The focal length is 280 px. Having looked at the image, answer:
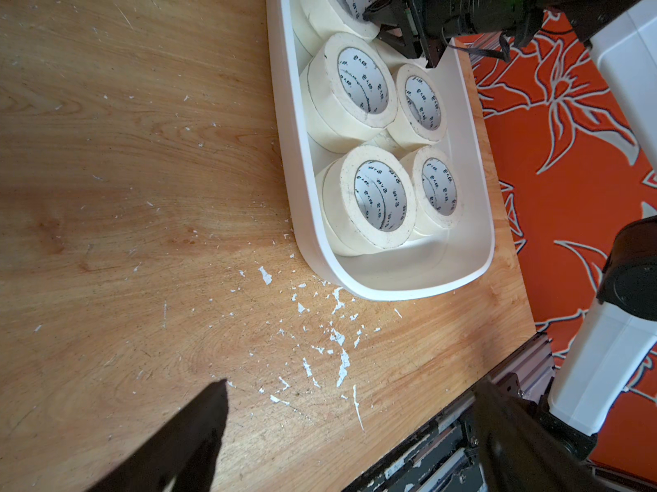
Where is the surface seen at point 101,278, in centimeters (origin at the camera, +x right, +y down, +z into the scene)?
(-17.7, 2.3, 22.9)

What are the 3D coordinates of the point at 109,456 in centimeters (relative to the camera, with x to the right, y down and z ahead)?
(-15.8, 14.4, 21.5)

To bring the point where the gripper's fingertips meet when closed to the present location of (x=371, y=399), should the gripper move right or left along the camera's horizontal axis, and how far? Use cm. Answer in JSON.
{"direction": "right", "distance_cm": 4.8}

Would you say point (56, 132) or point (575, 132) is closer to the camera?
point (56, 132)

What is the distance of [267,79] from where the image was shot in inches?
13.45

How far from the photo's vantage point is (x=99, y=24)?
0.838 feet

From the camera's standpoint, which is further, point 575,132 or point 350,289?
point 575,132

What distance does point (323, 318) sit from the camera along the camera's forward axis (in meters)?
0.328

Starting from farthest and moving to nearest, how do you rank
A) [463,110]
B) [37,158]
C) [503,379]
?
[503,379] → [463,110] → [37,158]

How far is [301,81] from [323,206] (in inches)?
5.86

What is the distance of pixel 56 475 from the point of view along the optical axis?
0.201m

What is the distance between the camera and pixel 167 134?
0.888 ft

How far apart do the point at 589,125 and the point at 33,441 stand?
92.1 centimetres

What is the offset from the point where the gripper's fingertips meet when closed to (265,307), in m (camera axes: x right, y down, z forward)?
(-0.070, 0.011, 0.198)

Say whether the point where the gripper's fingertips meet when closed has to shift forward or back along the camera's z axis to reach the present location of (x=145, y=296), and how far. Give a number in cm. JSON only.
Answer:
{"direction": "forward", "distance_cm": 14.5}

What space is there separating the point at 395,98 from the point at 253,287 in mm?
282

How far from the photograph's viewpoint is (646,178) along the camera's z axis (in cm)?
49.9

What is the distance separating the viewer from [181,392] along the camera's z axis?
244mm

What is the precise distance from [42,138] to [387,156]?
0.309 meters

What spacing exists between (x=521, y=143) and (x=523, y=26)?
1.690 feet

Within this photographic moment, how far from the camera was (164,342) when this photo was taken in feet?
0.799

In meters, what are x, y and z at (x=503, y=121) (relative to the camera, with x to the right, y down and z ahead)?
(0.463, -0.310, 0.693)

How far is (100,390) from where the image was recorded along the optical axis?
21.8 centimetres

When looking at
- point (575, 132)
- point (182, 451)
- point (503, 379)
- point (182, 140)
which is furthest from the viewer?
point (575, 132)

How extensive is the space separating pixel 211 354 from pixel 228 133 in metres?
0.211

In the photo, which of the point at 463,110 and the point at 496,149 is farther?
the point at 496,149

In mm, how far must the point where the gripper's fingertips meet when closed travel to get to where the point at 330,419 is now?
252
